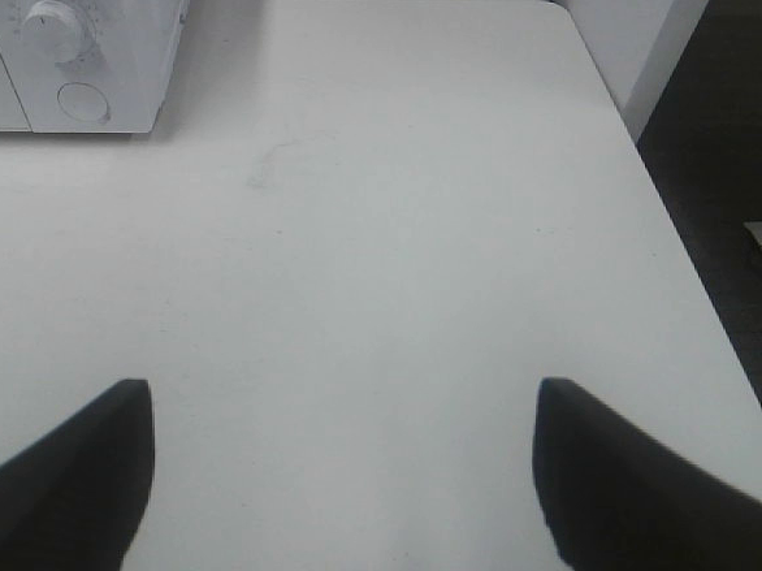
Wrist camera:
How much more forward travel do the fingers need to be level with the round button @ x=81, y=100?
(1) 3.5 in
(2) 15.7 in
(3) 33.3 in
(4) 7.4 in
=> (2) 15.7 in
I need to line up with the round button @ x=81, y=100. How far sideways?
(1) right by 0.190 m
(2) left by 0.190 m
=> (2) left by 0.190 m
